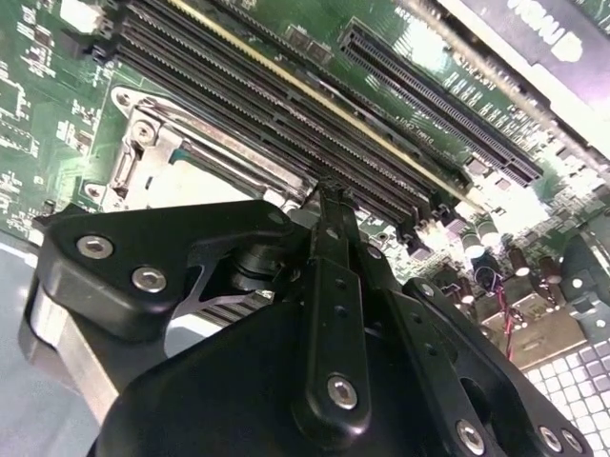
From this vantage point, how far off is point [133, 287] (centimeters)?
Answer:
Point [133, 287] sits about 7 centimeters away.
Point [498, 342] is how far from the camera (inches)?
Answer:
Roughly 7 inches.
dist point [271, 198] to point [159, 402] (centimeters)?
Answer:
About 12 centimeters, straight-line.
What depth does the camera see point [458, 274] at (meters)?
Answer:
Close to 0.19 meters.
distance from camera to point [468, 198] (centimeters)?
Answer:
Around 14 centimeters.
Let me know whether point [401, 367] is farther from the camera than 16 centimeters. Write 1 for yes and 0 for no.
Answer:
0
